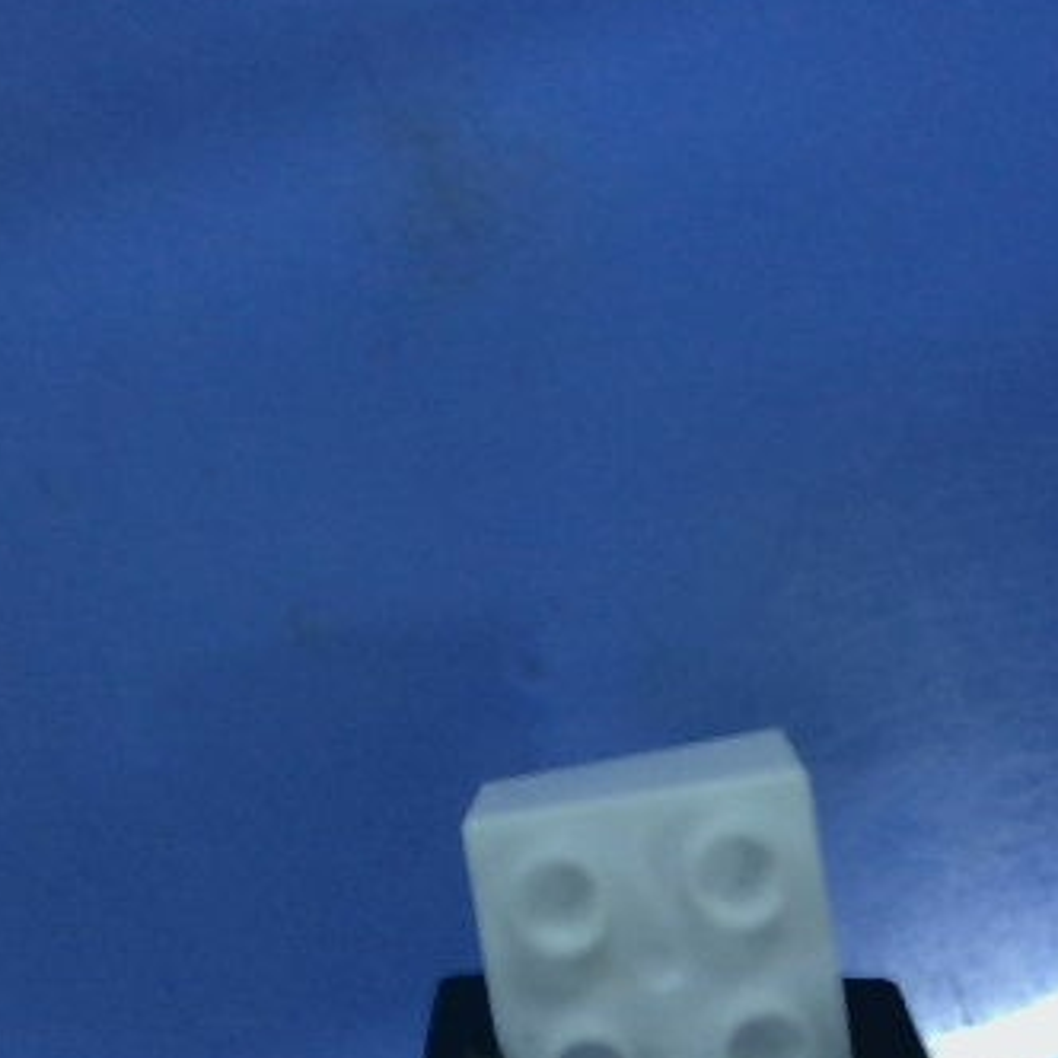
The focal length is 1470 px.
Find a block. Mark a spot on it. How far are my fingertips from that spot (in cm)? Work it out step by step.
Where the fingertips would meet: at (683, 1054), depth ≈ 16.0 cm
Block: at (664, 973), depth ≈ 14.7 cm
Forward = object depth - fingertip depth = 14.7 - 16.0 = -1.3 cm
Right of the fingertips ≈ -0.3 cm
Down from the fingertips ≈ -1.3 cm
Straight-line distance = √(forward² + right² + down²) = √((-1.3)² + (-0.3)² + (-1.3)²) = 1.9 cm
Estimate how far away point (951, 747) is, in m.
0.20
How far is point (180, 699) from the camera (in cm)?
19.0
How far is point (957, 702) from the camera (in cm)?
19.6
